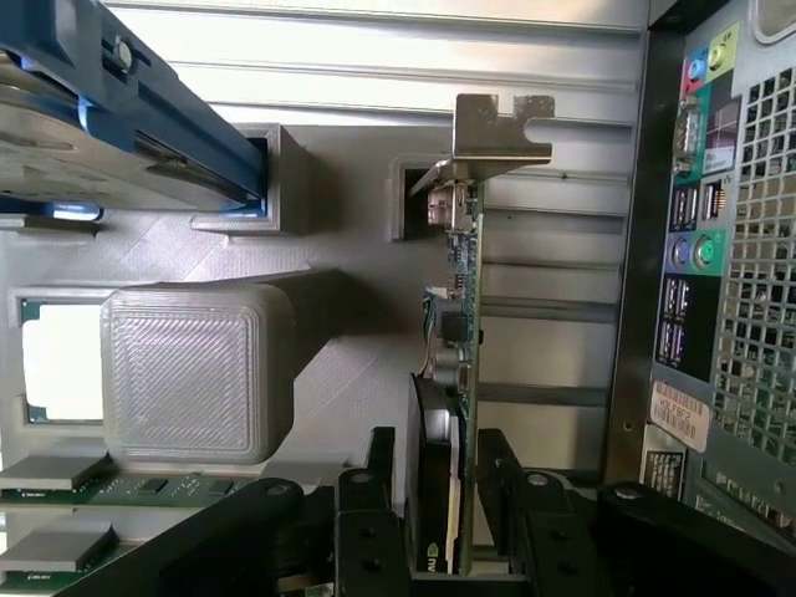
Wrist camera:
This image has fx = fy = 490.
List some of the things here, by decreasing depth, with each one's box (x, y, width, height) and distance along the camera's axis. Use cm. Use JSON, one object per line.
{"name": "green RAM module", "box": [0, 471, 255, 38], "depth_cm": 20.9}
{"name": "gray plastic box", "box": [102, 281, 193, 183], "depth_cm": 7.5}

